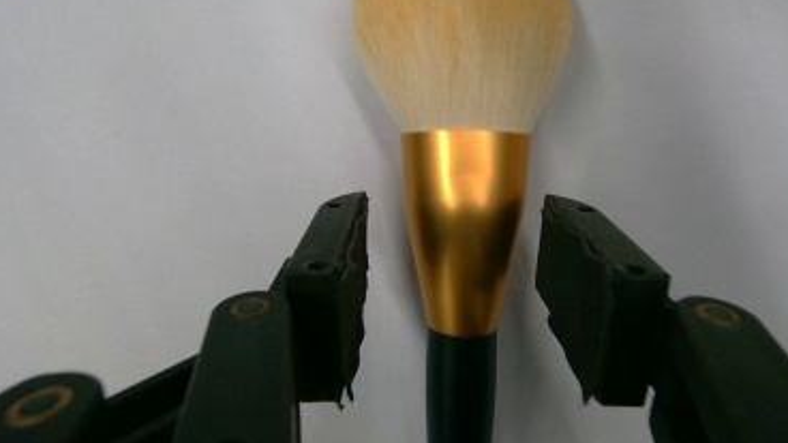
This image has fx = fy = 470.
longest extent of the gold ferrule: 39 mm.
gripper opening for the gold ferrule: 20 mm.
